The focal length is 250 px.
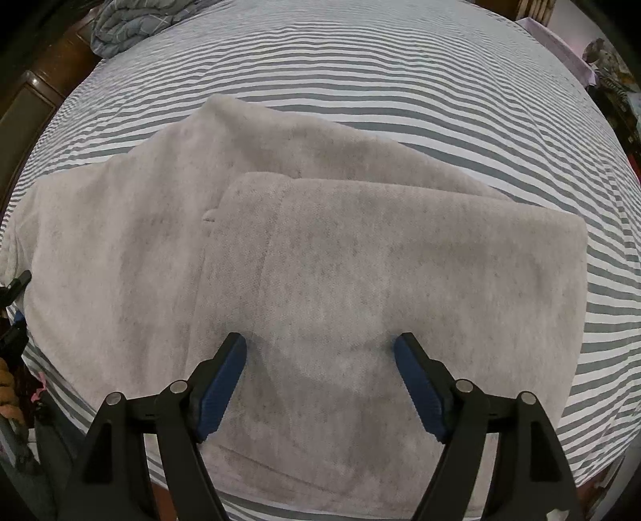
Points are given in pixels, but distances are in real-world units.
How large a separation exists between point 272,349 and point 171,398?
2.35 inches

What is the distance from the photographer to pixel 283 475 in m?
0.105

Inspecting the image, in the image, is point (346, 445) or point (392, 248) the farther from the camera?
point (392, 248)

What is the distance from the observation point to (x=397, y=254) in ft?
0.432

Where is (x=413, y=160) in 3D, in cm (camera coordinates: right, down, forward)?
(6.3, -7.3, 14.4)

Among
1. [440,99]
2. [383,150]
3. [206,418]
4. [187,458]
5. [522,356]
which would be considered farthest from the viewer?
[440,99]

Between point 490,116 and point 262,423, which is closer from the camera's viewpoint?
point 262,423

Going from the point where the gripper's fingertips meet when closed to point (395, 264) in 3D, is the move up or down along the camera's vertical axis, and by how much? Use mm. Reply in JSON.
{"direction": "up", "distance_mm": 40}

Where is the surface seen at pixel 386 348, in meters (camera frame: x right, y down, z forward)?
(0.032, 0.036, 0.111)

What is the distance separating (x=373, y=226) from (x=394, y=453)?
0.123 meters

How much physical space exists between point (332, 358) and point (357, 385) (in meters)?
0.019

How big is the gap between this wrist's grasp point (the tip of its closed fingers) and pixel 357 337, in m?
0.025

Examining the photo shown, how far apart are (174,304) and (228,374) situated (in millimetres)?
79

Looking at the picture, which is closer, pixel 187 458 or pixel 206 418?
pixel 187 458

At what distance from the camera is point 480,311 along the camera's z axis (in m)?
0.119

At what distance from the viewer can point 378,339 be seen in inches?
4.38

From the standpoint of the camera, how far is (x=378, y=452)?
0.103 m

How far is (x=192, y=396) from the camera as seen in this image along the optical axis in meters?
0.064

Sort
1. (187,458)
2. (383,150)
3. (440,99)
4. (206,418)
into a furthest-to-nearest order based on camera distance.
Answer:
(440,99) > (383,150) > (206,418) > (187,458)

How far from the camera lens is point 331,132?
0.477ft

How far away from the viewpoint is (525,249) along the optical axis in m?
0.122

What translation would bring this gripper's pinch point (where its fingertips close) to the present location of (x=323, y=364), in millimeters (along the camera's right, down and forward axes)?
(1, 8, -18)

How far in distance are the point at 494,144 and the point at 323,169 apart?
0.161m

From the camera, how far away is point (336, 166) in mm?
146

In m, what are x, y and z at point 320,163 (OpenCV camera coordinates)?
(0.001, -0.069, 0.147)

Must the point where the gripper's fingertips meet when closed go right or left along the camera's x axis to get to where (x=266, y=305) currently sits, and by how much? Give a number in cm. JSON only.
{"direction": "left", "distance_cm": 2.7}
